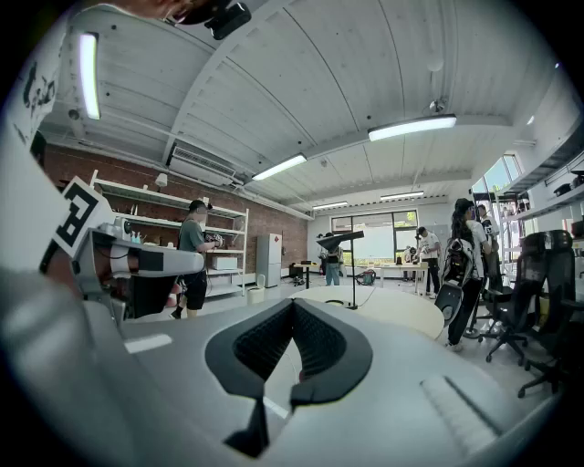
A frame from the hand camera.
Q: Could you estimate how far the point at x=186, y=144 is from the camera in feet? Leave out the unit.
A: 5.5
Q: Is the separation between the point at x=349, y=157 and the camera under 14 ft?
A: Yes.
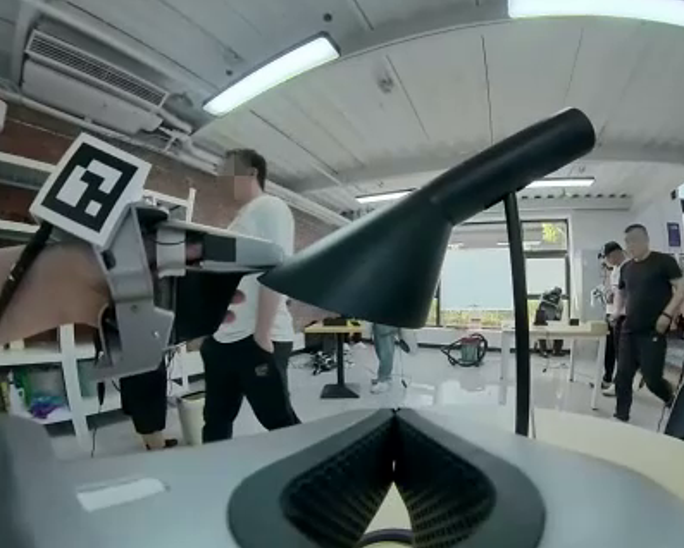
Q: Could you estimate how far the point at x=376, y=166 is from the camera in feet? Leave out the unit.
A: 10.4
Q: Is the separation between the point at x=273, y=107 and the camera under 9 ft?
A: Yes.
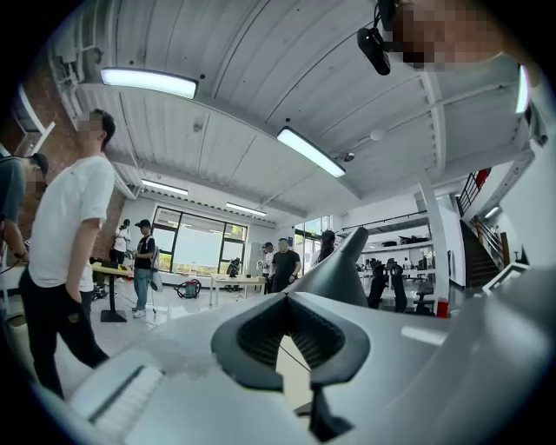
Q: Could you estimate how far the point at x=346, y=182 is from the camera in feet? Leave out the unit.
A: 7.5
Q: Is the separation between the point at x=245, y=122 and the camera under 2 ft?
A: No.
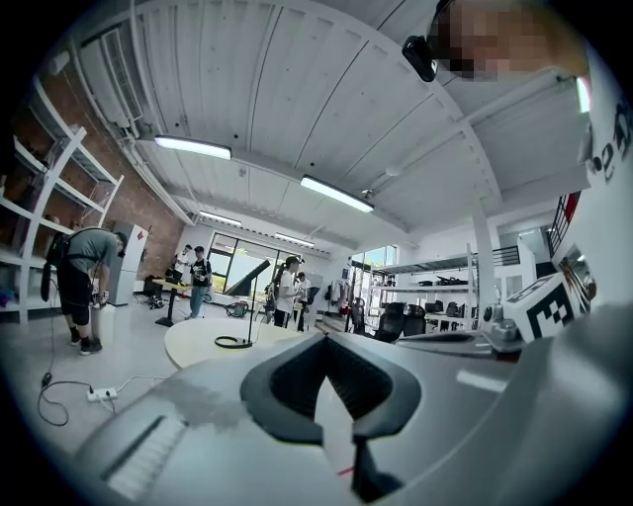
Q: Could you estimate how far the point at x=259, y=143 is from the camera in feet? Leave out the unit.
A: 5.0
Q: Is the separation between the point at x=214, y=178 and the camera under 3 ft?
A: No.
